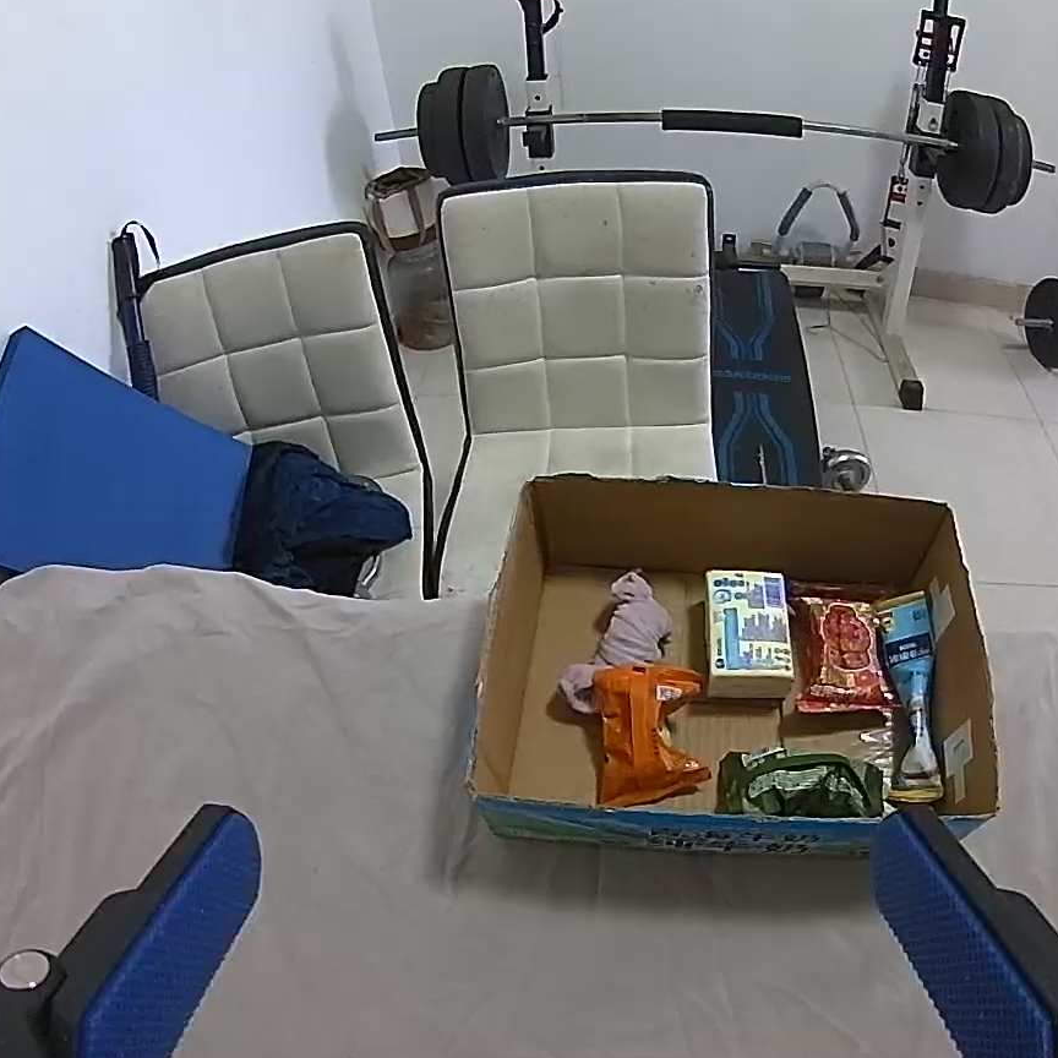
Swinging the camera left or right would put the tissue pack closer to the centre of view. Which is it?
right
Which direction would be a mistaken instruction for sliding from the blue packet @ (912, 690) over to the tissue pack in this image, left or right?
right
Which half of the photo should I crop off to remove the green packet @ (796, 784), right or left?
right
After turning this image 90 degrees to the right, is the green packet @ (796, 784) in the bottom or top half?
bottom
